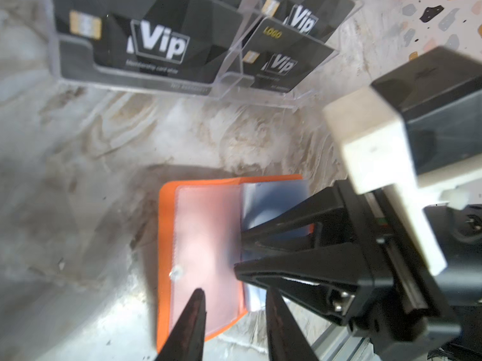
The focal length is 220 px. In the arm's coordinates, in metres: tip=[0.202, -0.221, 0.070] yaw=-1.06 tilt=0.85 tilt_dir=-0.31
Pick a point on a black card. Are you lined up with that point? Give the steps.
Black card: at (282, 54)
Going straight down, the gripper lands at: (183, 275)
Error right in the image ≈ 0.066 m
Error up in the image ≈ 0.144 m
Image right, in the arm's axes = (cos(yaw), sin(yaw)) = (cos(-1.06), sin(-1.06)) = (0.489, -0.872)
Image up, in the arm's axes = (-sin(yaw), cos(yaw)) = (0.872, 0.489)
Move = error right * image right + error up * image up = 0.066 * (0.489, -0.872) + 0.144 * (0.872, 0.489) = (0.158, 0.013) m
Target = tip + move = (0.202, -0.221) + (0.158, 0.013) = (0.360, -0.208) m
Distance to move = sqrt(0.158^2 + 0.013^2) = 0.159 m
Lined up (within 0.02 m)? 0.159 >= 0.02, so no
